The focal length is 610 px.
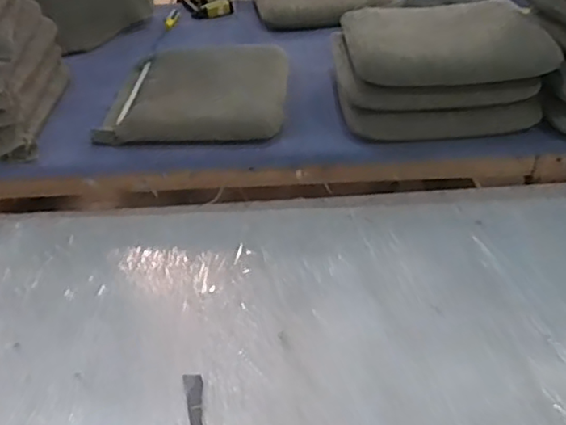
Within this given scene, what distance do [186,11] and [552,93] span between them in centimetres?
119.5

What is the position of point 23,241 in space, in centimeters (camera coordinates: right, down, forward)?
(-59.2, 6.7, 136.9)

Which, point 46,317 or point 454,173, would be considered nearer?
point 46,317

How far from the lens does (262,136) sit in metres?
1.434

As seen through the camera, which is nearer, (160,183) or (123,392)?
(123,392)

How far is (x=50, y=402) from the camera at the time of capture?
104.0 centimetres

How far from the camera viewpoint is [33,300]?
1246 millimetres

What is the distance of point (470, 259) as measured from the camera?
127.8cm

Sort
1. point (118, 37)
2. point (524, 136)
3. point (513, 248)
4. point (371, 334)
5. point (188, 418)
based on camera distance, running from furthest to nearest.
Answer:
1. point (118, 37)
2. point (524, 136)
3. point (513, 248)
4. point (371, 334)
5. point (188, 418)

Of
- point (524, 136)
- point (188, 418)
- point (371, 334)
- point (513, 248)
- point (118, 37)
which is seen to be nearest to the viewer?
point (188, 418)

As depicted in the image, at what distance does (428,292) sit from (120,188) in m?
0.794

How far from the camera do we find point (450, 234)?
133.4 centimetres

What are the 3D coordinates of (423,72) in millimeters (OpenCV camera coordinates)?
(298, -298, 1288)

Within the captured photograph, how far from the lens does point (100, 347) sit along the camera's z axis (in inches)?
44.74

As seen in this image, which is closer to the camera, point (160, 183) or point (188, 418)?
point (188, 418)

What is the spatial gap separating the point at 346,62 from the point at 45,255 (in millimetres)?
810

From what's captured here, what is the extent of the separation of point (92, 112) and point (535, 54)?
3.571ft

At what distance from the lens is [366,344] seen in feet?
3.657

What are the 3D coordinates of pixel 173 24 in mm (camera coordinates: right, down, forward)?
(-356, -609, 1945)

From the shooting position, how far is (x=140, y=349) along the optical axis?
1129 mm

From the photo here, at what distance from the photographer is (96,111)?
5.192 ft

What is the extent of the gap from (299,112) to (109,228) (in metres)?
0.551

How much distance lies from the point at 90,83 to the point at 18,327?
0.760m
